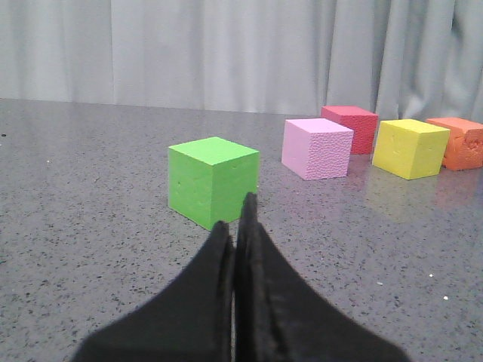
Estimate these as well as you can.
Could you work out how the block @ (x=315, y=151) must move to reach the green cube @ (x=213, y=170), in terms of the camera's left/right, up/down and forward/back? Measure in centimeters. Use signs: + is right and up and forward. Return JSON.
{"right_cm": -10.9, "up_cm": -2.0, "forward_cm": -13.1}
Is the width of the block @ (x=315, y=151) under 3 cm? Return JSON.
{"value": false}
